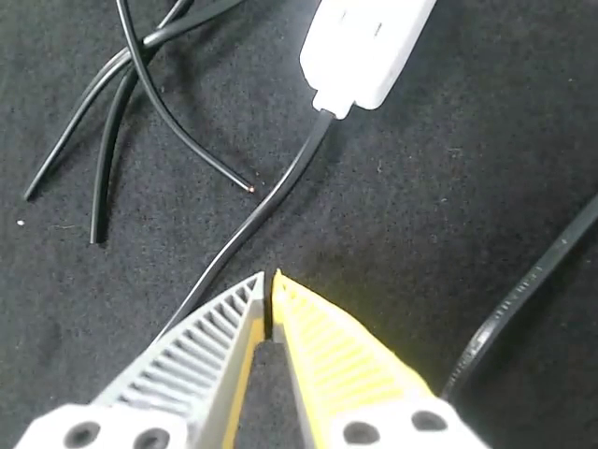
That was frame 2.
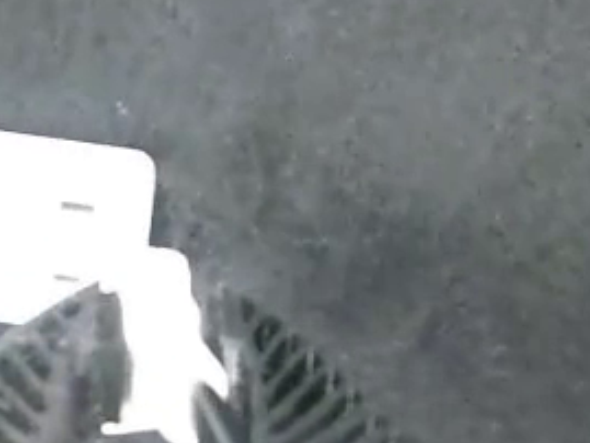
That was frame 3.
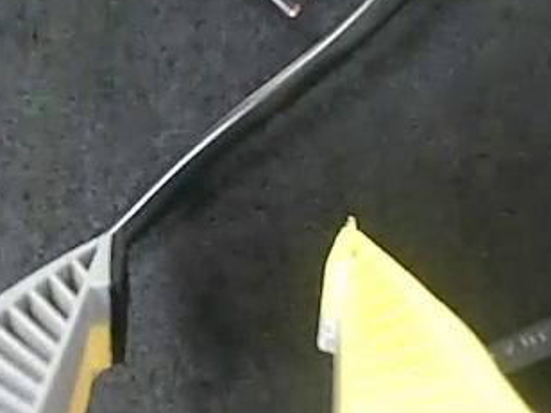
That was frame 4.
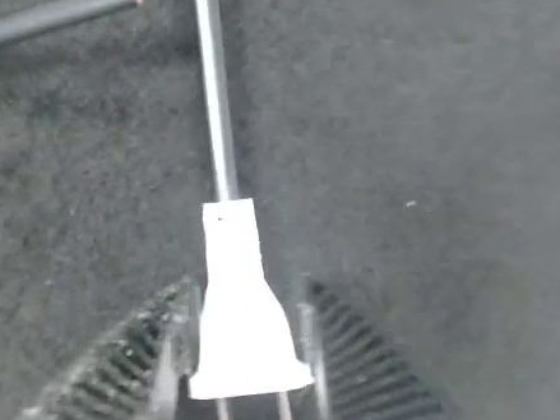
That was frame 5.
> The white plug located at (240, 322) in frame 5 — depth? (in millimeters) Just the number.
116
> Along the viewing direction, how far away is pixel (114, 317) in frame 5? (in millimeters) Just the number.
126
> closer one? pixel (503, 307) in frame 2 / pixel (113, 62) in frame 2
pixel (503, 307) in frame 2
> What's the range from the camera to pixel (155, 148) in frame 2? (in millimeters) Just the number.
158
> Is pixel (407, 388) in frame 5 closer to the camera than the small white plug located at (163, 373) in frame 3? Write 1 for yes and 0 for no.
1
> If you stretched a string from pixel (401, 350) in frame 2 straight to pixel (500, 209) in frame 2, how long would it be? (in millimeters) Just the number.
53
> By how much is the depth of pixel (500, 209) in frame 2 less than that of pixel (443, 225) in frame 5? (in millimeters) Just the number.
22
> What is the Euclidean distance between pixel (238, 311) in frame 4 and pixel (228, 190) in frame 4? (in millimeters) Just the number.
20
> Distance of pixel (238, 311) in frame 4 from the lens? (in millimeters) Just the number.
135
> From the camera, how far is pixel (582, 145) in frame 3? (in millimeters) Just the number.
174
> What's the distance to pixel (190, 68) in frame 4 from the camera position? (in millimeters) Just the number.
132
